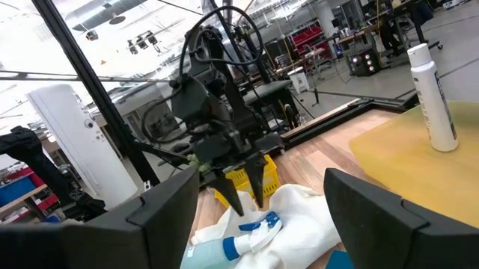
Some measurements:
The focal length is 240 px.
Question: Suppose a fan blew on the round cap at (418, 52) from the side that faces the centre of the picture. Which way would it get pushed, right or left?
Answer: Right

Question: If the gripper moved sideways into the white bottle at (441, 129), which side of the gripper, left or right, would trail behind the contact, as the camera sees it?
Answer: Left

Question: If the robot collected items in top-down order as shown in the photo, which of the white bottle at (441, 129) or the round cap at (418, 52) would be collected later?
Answer: The white bottle

